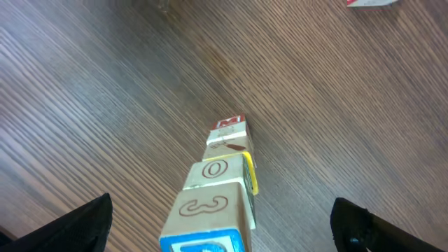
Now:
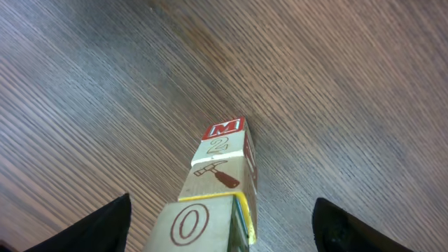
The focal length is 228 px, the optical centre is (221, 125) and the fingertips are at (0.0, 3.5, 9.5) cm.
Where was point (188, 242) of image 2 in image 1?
[215, 176]
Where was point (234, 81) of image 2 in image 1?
[235, 86]
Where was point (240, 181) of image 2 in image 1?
[246, 147]
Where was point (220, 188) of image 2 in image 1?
[232, 151]
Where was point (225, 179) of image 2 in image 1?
[235, 147]
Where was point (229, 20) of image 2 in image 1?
[231, 39]
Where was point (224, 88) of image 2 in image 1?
[227, 91]
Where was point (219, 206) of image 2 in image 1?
[234, 159]
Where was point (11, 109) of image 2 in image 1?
[44, 111]
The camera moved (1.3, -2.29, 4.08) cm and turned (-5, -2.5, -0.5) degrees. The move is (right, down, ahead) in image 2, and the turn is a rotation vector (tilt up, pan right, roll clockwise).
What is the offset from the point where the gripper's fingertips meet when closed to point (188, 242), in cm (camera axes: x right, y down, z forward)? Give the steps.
Same point in image 1: (215, 176)
Lens distortion: small
Without the rotation = (215, 176) rotated by (5, 2.5, 0.5) degrees = (225, 155)
Parallax in y = 155 - 242 = -87 px
Pixels from centre = 155 - 125 = 30 px
Depth = (focal length * move down - pixels from centre * move ahead) / parallax = (228 * (-2.29) - 30 * 4.08) / (-87) = (-522.12 - 122.4) / (-87) = -644.52 / (-87) = 7.4 cm
Right of the camera = (x - centre x) * depth / focal length = (188 - 221) * 7.4 / 228 = -1.1 cm
Down from the camera = (y - centre y) * depth / focal length = (242 - 125) * 7.4 / 228 = 3.8 cm
Offset = (right, down, depth) - fingertips = (-1.1, 3.8, 7.4) - (0.0, 3.5, 9.5) = (-1.1, 0.3, -2.1) cm
Between the fingers? yes
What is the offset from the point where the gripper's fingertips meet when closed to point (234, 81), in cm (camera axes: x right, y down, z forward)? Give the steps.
Same point in image 1: (235, 86)
Lens distortion: small
Without the rotation = (235, 86) rotated by (5, 2.5, 0.5) degrees = (246, 65)
Parallax in y = 65 - 81 = -16 px
Pixels from centre = 65 - 125 = -60 px
Depth = (focal length * move down - pixels from centre * move ahead) / parallax = (228 * (-2.29) - (-60) * 4.08) / (-16) = (-522.12 - (-244.8)) / (-16) = -277.32 / (-16) = 17.3 cm
Right of the camera = (x - centre x) * depth / focal length = (234 - 221) * 17.3 / 228 = 1.0 cm
Down from the camera = (y - centre y) * depth / focal length = (81 - 125) * 17.3 / 228 = -3.3 cm
Offset = (right, down, depth) - fingertips = (1.0, -3.3, 17.3) - (0.0, 3.5, 9.5) = (1.0, -6.8, 7.8) cm
Between the fingers? no
